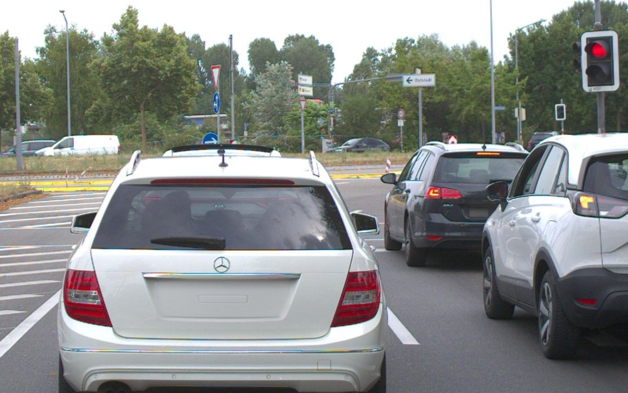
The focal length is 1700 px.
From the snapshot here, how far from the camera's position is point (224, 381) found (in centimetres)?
823

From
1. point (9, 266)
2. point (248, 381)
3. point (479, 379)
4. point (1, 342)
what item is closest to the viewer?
point (248, 381)

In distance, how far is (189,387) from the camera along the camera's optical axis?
8223mm

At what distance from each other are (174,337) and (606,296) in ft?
13.3

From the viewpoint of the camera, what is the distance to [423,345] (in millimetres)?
12769

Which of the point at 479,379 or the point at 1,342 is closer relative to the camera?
the point at 479,379

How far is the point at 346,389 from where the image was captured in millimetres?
8314

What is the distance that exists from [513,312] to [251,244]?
6.32 m

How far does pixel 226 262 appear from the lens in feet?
27.3

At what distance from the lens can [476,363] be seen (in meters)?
11.9

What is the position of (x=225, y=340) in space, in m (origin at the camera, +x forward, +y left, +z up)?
(8.27, 0.43, -0.69)

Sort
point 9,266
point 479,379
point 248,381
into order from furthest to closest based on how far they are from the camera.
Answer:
point 9,266 > point 479,379 > point 248,381

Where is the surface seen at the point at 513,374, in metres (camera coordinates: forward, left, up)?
(11.28, -1.31, -1.17)

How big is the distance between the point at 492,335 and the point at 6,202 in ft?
66.4

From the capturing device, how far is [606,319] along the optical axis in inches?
450

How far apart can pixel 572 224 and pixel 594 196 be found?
25 centimetres

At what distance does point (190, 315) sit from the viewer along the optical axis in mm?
8271

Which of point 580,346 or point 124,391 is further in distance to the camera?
point 580,346

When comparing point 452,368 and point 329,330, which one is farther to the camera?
point 452,368

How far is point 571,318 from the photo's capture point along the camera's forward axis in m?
11.6

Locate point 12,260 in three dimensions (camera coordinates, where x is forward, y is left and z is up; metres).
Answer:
(20.82, 3.71, -0.78)

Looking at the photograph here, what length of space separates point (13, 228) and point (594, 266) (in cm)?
1694

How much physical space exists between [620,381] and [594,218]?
114 centimetres
